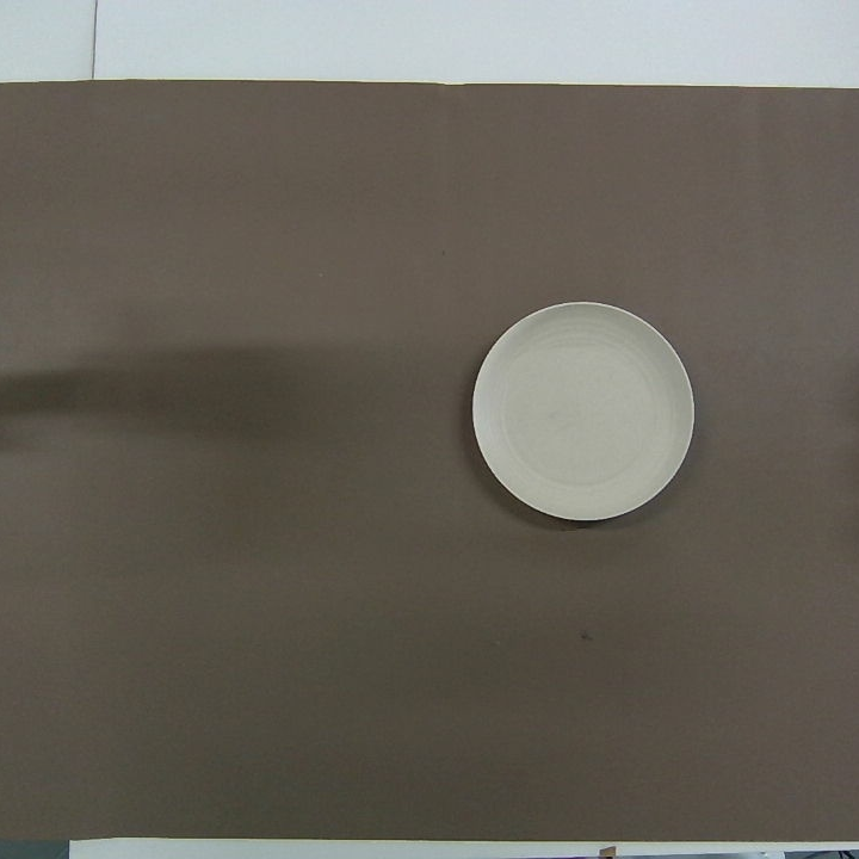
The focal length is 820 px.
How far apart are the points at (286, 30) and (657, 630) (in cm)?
76.6
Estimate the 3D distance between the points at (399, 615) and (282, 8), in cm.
68.0
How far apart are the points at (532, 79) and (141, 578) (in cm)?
67.8
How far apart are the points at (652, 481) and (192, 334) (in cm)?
50.7
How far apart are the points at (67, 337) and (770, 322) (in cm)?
75.0
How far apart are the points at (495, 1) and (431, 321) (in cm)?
37.3
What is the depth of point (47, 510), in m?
0.844
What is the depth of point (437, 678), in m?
0.832
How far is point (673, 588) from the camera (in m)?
0.844
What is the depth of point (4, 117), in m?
0.889
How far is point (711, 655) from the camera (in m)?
0.837
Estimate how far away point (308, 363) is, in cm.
87.1
